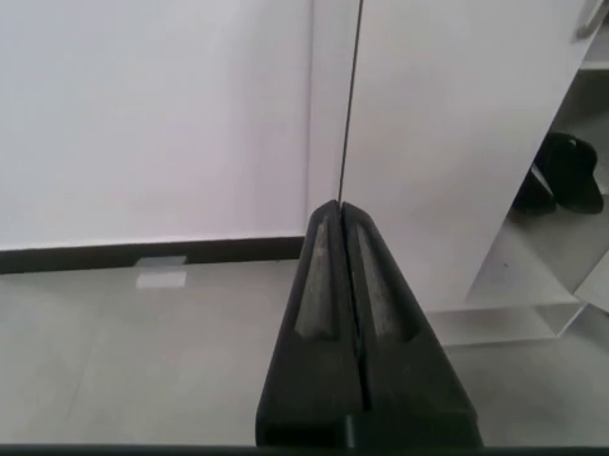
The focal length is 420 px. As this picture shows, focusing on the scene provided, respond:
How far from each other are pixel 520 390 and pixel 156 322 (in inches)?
26.38

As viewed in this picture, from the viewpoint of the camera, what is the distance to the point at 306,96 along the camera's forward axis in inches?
26.11

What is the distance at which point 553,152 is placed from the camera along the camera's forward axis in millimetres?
640

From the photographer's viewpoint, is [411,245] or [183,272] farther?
[183,272]

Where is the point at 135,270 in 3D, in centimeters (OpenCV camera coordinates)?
(-34.2, 8.6, 83.7)

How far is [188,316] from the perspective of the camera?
2.564ft

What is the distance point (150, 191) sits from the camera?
756mm

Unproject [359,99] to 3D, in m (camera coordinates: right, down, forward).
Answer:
(0.057, -0.133, 0.429)

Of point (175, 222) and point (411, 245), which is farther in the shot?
point (175, 222)

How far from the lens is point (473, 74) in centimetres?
42.6

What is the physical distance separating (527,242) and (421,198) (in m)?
0.396

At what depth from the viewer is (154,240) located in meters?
0.833

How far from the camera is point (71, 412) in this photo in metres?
0.647

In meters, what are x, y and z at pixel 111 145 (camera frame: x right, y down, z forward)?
(-0.318, -0.136, 0.684)

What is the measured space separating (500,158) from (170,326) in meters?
0.613

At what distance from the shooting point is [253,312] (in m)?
0.796

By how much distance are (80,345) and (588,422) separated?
2.918ft

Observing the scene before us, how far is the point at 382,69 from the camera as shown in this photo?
41.1 cm

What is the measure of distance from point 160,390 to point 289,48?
0.583 m

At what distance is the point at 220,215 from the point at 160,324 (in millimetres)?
233
